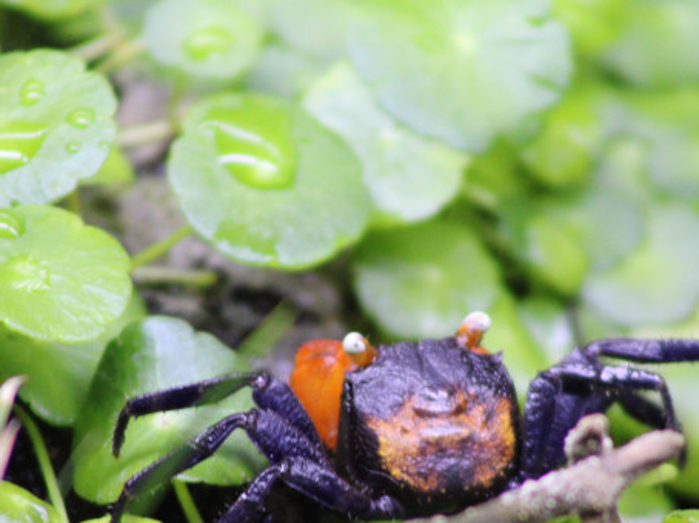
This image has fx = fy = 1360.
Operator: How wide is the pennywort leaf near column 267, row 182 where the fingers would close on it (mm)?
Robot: 25 mm
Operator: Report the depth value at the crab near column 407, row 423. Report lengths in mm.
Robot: 161 mm
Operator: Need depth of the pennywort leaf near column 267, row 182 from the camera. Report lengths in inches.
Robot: 6.6 in
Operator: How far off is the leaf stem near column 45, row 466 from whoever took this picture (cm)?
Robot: 15.6 cm
